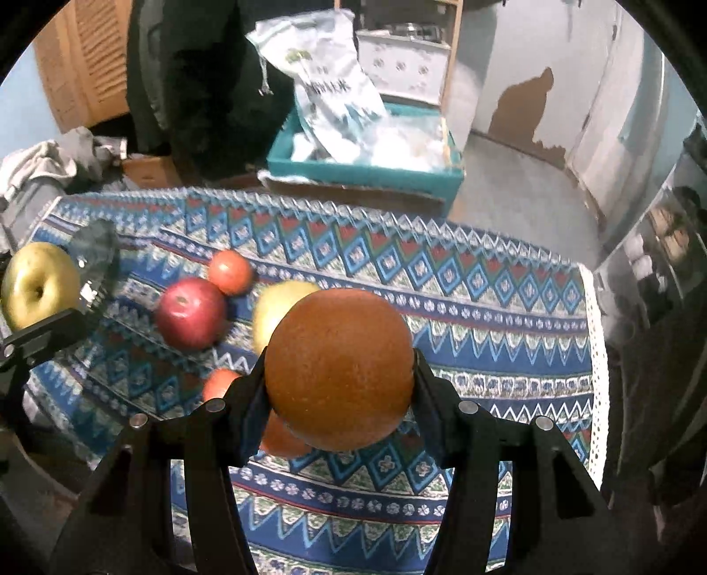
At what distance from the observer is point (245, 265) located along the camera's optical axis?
0.261 metres

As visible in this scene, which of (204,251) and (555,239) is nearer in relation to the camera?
(204,251)

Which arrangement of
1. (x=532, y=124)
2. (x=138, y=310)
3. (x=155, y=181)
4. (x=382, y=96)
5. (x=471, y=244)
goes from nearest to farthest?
(x=138, y=310) → (x=471, y=244) → (x=382, y=96) → (x=155, y=181) → (x=532, y=124)

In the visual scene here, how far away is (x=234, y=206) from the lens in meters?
0.325

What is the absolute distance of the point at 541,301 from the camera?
0.881 feet

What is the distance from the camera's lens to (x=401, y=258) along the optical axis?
0.299 meters

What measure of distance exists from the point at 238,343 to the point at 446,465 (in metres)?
0.235

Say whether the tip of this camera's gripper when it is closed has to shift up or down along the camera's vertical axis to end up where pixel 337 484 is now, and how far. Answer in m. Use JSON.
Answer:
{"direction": "down", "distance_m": 0.131}

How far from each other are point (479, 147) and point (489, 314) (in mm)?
1303

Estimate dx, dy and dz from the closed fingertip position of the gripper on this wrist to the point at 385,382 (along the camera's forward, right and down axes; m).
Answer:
(-0.053, 0.012, -0.008)

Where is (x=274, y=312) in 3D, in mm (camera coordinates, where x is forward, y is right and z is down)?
(211, -54, 20)

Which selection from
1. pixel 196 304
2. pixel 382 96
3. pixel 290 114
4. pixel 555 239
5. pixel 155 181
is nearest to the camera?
pixel 196 304

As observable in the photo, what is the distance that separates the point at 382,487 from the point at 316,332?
18.9 cm

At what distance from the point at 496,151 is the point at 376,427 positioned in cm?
155.8

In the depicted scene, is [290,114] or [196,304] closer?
[196,304]

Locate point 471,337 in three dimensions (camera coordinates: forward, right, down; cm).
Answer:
(26.1, 13.6, 5.4)

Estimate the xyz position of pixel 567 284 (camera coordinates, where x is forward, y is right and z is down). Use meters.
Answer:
(0.265, 0.294, -0.002)

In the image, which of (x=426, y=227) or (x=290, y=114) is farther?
(x=290, y=114)

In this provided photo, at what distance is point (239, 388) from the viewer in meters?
0.084

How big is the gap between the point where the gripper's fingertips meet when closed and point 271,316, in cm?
9.9

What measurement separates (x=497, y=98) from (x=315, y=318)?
159.9 cm

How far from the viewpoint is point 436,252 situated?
29.9cm

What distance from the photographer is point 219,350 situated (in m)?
0.248

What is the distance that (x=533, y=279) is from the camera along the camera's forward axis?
277mm

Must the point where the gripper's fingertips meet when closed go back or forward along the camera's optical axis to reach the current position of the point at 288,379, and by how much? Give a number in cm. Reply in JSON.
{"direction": "back", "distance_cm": 4.4}

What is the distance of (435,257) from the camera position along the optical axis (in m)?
0.298

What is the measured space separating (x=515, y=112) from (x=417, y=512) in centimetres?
168.5
